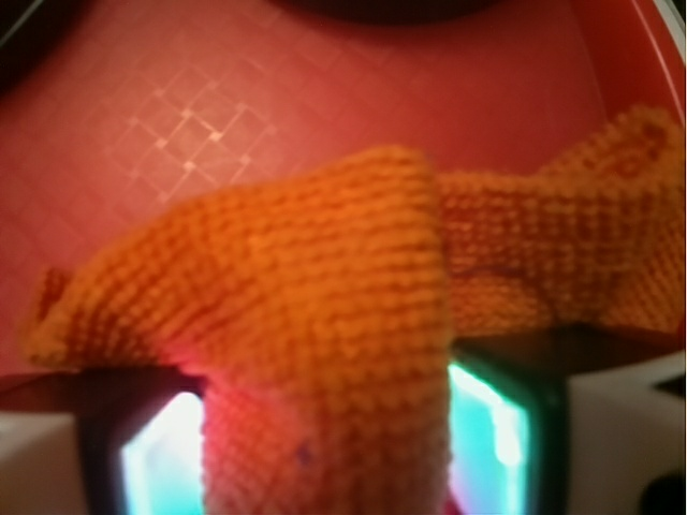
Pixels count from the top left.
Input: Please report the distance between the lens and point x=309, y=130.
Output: 7.4 centimeters
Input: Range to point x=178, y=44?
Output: 7.6 centimeters
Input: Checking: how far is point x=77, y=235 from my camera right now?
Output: 7.1 centimeters
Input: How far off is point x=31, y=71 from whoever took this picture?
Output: 7.4 centimeters
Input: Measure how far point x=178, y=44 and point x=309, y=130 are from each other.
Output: 3.6 centimeters
